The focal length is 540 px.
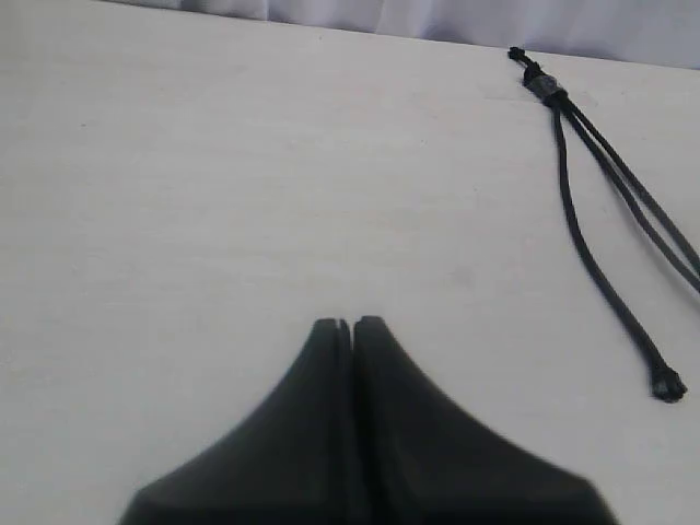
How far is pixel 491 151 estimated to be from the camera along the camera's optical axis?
0.496m

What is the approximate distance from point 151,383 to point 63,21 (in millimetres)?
418

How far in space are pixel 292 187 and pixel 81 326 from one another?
0.176m

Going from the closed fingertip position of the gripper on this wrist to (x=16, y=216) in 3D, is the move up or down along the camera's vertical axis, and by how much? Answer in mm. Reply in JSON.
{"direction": "up", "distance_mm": 46}

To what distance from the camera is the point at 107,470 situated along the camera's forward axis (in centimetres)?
24.3

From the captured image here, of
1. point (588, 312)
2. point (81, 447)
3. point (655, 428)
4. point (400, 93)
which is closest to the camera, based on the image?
point (81, 447)

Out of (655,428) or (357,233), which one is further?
(357,233)

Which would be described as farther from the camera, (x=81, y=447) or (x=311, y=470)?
(x=81, y=447)

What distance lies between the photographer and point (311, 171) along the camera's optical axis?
428 mm

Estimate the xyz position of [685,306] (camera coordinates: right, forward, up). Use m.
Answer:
(0.242, 0.391, -0.049)

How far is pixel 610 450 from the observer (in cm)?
29.7

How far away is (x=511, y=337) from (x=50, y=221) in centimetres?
29.9

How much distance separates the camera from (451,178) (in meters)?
0.453

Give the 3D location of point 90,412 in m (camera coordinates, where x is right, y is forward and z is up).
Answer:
(-0.123, 0.260, -0.084)

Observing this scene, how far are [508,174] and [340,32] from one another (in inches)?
11.00

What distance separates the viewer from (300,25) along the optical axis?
0.620 m

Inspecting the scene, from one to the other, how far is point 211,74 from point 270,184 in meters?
0.164

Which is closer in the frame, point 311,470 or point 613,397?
point 311,470

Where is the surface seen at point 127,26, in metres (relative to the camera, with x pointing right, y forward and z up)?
(-0.220, 0.543, 0.211)

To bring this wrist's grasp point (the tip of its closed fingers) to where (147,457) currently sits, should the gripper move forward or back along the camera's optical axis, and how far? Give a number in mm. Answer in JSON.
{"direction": "forward", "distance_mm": 130}

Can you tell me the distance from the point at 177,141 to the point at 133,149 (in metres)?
0.033

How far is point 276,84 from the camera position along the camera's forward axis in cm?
51.5

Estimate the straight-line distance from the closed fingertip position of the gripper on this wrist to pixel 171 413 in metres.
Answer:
0.180

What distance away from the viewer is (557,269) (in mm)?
395

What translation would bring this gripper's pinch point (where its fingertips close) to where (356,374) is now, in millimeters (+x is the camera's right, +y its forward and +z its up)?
(0, -19, 6)

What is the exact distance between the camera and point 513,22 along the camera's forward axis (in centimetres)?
65.9

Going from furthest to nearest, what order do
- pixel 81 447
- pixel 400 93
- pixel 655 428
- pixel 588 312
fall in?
pixel 400 93 > pixel 588 312 > pixel 655 428 > pixel 81 447
